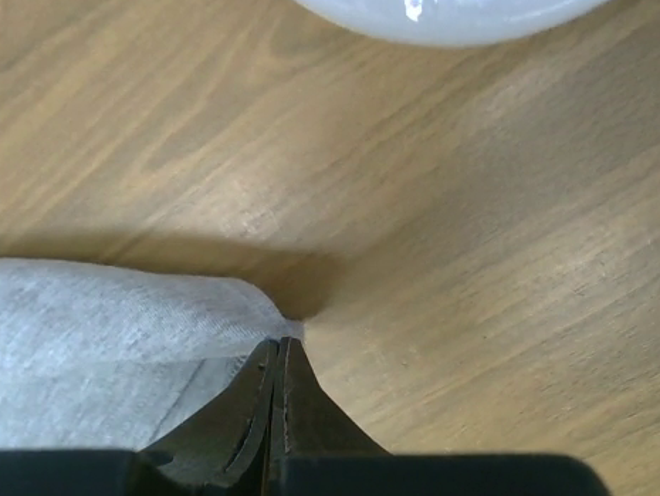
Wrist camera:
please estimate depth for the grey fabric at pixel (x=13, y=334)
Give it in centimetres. 21.7
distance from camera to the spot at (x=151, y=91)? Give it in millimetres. 185
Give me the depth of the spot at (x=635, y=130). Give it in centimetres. 17.1
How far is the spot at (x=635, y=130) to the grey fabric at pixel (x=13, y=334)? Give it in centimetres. 23.2
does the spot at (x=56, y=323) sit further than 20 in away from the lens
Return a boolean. False
